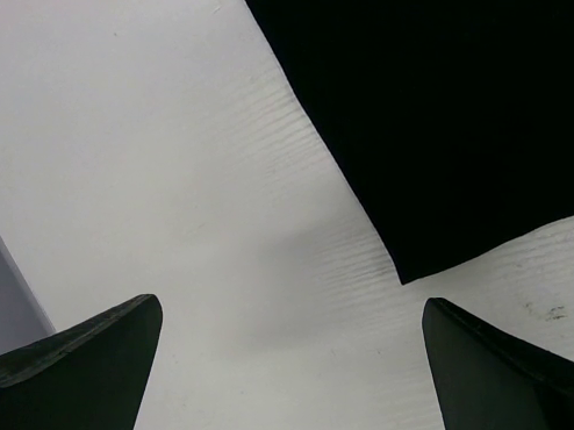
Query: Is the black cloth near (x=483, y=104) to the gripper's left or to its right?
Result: The black cloth near (x=483, y=104)? right.
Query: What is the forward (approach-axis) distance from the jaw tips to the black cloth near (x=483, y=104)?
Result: Around 0.08 m to go.
